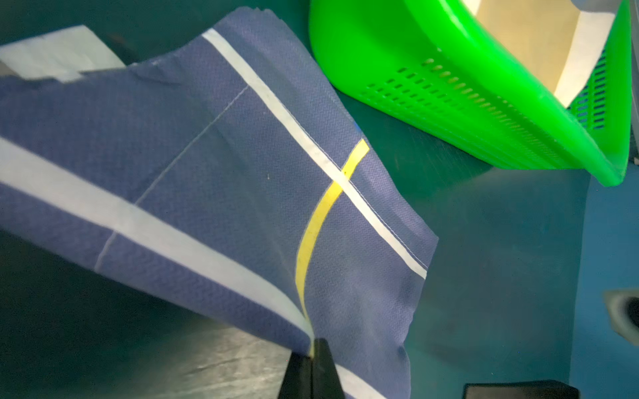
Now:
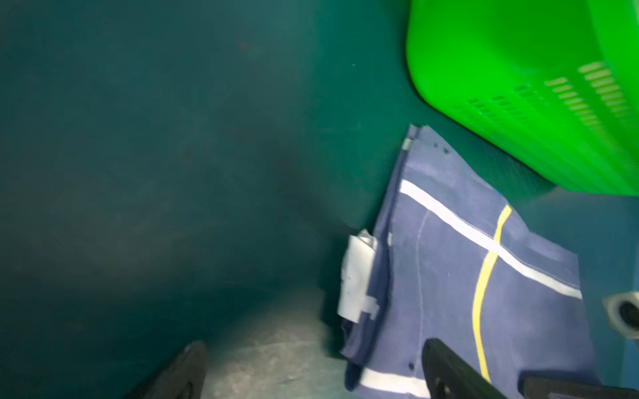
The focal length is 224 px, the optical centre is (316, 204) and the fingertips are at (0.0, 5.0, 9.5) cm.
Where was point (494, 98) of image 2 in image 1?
[387, 81]
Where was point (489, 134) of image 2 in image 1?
[405, 118]
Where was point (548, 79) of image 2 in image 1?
[418, 60]
